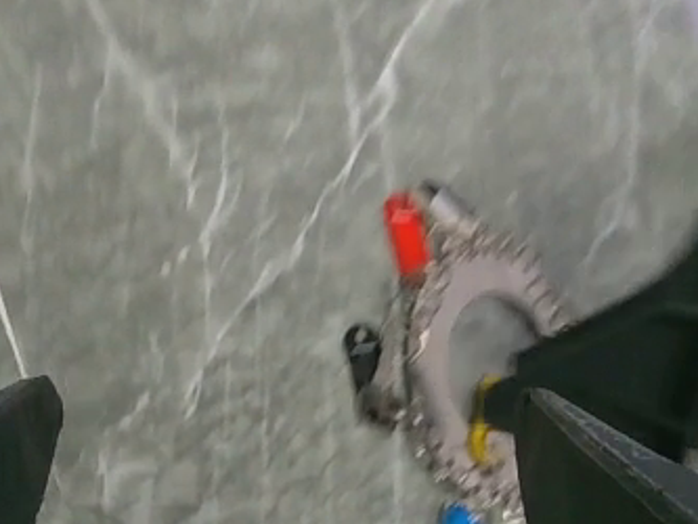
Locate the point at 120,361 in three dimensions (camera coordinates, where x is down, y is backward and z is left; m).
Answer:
(0.039, -0.315, 0.089)

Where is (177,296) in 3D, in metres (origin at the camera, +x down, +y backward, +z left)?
(0.014, -0.337, 0.071)

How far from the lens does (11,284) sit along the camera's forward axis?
297 millimetres

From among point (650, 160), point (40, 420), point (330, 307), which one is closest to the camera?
point (40, 420)

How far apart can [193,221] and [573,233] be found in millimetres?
265

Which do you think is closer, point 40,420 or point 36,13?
point 40,420

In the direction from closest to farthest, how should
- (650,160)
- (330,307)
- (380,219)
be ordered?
(330,307)
(380,219)
(650,160)

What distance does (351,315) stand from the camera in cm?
39.2

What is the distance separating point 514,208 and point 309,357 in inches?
7.09

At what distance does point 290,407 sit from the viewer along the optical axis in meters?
0.36

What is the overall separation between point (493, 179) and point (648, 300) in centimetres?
21.7

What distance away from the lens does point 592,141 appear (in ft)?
1.82

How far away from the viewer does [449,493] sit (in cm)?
40.2

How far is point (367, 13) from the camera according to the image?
1.481 feet

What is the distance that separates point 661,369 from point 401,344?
15.0 cm

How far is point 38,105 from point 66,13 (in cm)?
4.5

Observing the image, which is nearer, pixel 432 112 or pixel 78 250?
pixel 78 250

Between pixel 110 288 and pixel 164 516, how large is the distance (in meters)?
0.09

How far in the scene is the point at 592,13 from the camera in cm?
59.7

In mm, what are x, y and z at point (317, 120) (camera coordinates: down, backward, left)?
(-69, -409, 16)

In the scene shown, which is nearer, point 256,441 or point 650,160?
point 256,441

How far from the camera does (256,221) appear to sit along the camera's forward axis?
14.63 inches

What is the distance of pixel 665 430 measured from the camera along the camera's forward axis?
0.908ft
